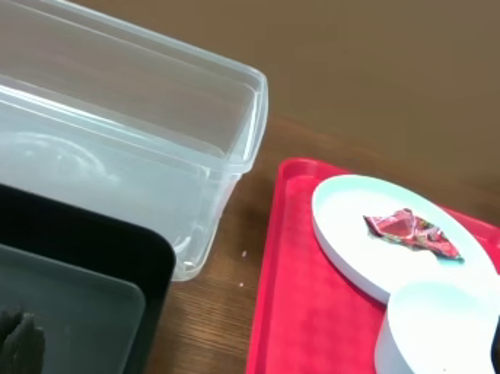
How far the fingers are from the red tray seen at 317,316? -> ~25.5 centimetres
